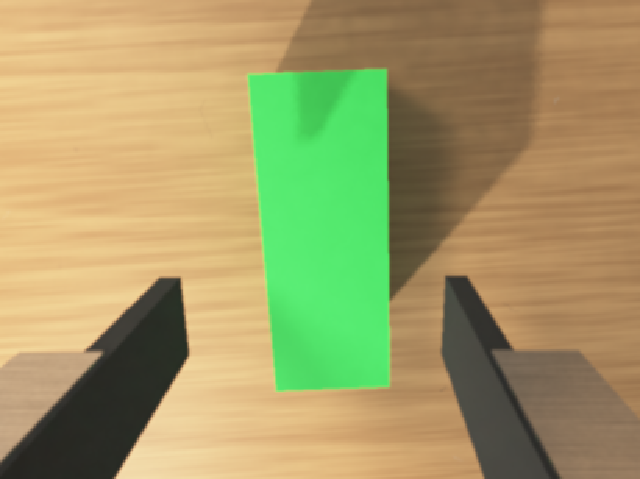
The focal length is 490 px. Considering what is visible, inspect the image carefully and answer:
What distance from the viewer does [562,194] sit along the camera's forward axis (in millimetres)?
210

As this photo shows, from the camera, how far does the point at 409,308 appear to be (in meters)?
0.228

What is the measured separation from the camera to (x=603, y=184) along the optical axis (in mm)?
209

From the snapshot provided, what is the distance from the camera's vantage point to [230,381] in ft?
0.791

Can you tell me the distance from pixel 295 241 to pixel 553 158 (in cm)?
12.2

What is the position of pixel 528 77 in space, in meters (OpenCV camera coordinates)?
(0.085, -0.066, 0.197)

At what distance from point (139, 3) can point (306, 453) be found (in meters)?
0.218

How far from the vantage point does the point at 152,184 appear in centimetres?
21.5

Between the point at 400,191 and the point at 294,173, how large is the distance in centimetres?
7.3

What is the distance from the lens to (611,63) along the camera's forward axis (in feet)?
0.639

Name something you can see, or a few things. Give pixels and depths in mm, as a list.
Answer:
- block [323, 225]: 158 mm

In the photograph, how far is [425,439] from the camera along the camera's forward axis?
24.8 cm

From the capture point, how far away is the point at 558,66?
19.6cm

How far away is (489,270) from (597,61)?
97mm

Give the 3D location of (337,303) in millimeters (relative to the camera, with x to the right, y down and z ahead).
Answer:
(6, 22, 166)
